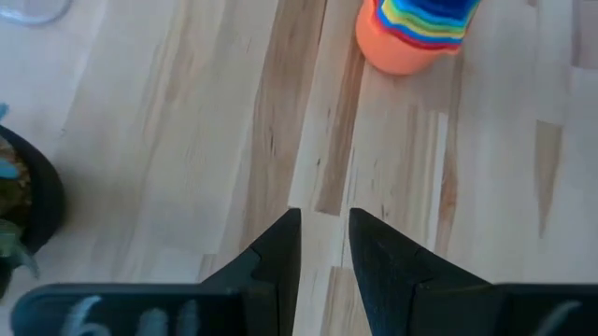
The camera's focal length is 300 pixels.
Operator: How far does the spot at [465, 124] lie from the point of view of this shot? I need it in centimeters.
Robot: Its depth is about 28.3 centimeters.
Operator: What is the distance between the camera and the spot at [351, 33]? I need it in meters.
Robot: It's 0.279 meters away.
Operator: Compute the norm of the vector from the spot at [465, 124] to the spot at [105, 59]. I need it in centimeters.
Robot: roughly 31.8 centimeters
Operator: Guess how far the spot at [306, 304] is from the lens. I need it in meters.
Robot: Roughly 0.235 meters.
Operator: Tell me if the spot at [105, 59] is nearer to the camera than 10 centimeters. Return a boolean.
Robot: False
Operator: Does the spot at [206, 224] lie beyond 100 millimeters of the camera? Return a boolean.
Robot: True
